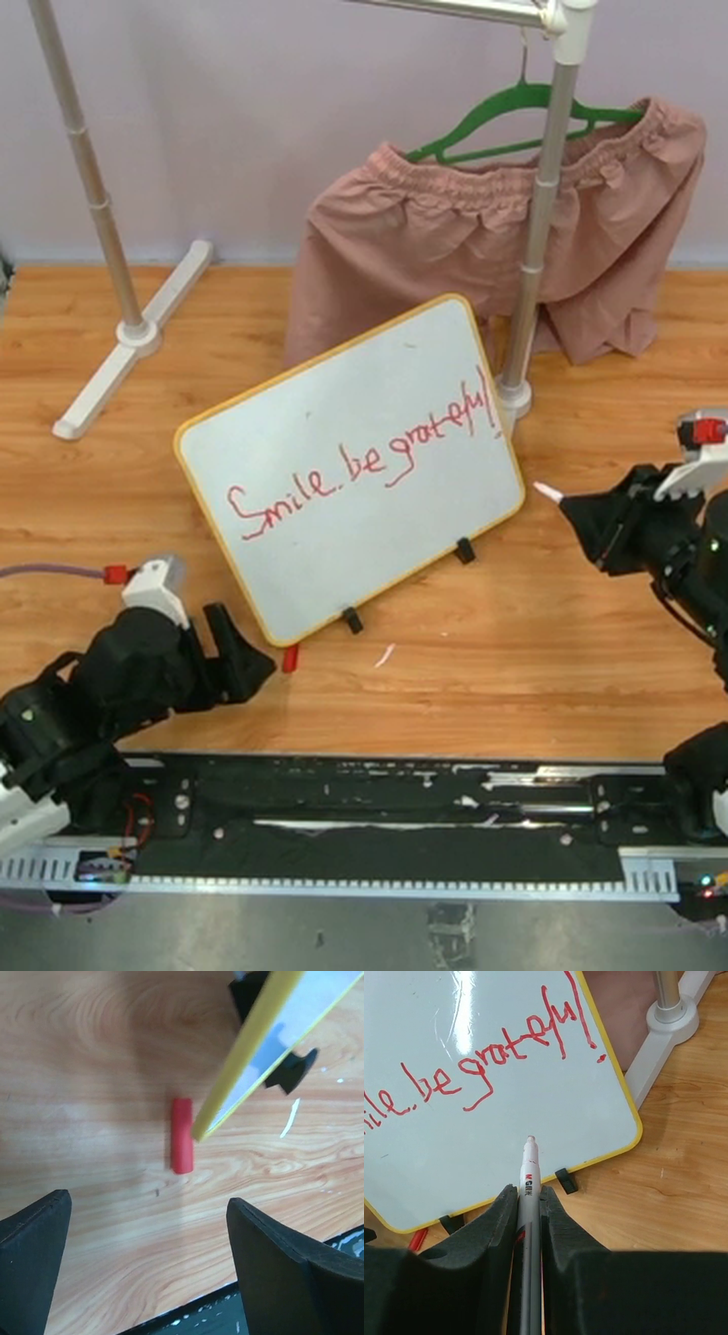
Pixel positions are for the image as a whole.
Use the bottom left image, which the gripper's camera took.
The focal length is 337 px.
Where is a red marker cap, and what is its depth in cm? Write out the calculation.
Location: (180, 1134)
Opposite edges: (181, 1098), (181, 1174)
Apparent span = 1174 − 1098 = 76 px
True span ≈ 4.2 cm
Depth = focal length × true span / apparent span = 337 × 4.2 / 76 = 18.6 cm
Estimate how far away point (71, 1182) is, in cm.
16.4
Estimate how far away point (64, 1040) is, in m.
0.155
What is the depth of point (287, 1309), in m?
0.085
